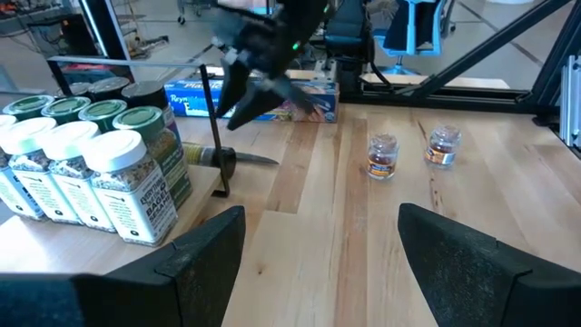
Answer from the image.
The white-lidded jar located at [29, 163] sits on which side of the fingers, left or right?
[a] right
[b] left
[b] left
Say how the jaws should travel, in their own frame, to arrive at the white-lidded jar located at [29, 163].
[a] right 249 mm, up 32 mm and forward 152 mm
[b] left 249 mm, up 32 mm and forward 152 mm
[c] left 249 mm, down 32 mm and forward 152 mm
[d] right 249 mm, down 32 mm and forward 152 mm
[c] left 249 mm, down 32 mm and forward 152 mm
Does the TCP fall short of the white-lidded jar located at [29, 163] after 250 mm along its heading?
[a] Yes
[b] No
[b] No
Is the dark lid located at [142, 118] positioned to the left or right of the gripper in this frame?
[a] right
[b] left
[b] left
